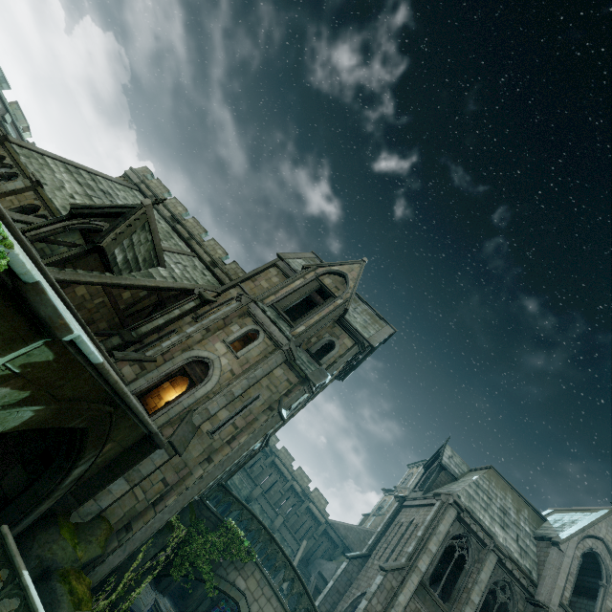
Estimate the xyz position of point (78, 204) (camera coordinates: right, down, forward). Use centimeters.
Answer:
(-1120, -502, 1509)

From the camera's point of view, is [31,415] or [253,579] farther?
[253,579]

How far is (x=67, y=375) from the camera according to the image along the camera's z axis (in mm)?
6172

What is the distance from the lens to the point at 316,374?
58.2 ft

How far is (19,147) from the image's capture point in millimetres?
19562

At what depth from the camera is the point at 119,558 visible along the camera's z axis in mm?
11414

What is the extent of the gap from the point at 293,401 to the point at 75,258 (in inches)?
492

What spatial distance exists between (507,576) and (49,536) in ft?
83.8

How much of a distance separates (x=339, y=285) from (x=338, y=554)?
30684 mm

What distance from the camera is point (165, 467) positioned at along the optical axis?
44.8 ft

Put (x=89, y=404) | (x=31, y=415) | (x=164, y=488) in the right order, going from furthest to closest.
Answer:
(x=164, y=488), (x=89, y=404), (x=31, y=415)

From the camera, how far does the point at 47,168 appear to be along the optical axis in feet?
65.1

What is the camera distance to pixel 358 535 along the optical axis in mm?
34906

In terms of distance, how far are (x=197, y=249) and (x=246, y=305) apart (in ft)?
31.8

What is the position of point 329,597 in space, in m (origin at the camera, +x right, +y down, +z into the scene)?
(1.70, 21.13, 22.20)

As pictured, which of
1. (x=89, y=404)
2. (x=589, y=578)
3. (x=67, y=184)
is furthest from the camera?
(x=589, y=578)

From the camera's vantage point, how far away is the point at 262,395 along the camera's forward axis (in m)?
16.4

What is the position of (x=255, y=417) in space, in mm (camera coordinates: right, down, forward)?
(-2566, 5694, 15641)

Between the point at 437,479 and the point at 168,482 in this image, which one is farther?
the point at 437,479

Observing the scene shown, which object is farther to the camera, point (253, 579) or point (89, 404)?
point (253, 579)

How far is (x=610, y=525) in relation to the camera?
21.8 meters

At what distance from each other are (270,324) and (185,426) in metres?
6.91

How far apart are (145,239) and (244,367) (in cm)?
910
